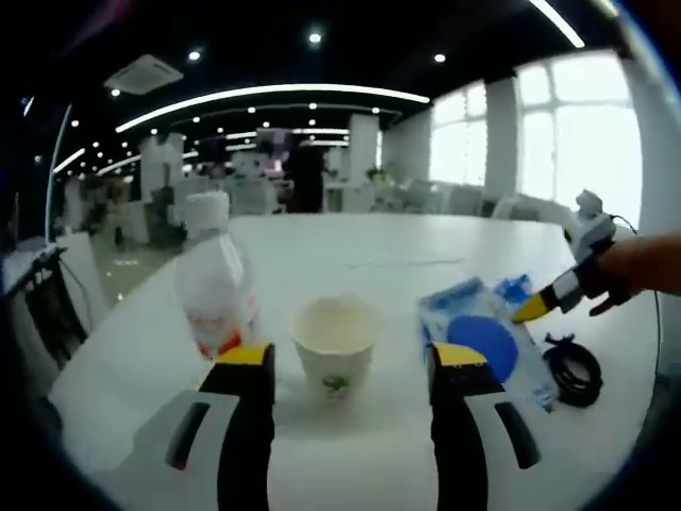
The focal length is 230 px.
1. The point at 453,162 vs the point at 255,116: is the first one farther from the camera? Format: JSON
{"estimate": false}
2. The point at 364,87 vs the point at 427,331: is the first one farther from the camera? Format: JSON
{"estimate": true}
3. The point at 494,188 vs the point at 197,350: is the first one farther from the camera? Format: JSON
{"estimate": true}
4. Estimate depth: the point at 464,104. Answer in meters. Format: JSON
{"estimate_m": 2.93}
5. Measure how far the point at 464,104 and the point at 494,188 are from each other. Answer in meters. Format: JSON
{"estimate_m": 1.69}
